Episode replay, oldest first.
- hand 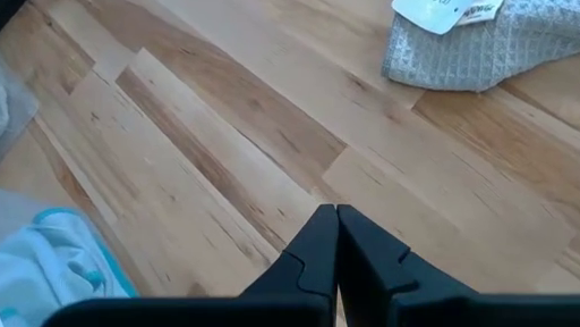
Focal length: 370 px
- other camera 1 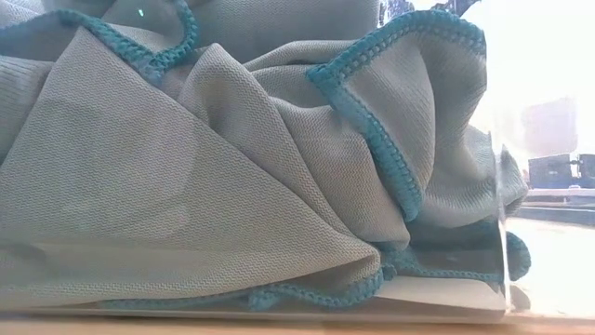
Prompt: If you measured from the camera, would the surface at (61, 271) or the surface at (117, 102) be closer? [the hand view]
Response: the surface at (61, 271)

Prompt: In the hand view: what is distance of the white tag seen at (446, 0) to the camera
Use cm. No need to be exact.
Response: 23 centimetres

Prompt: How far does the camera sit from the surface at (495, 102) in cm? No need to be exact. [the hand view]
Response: 23 centimetres

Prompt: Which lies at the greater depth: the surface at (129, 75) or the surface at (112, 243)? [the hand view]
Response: the surface at (129, 75)

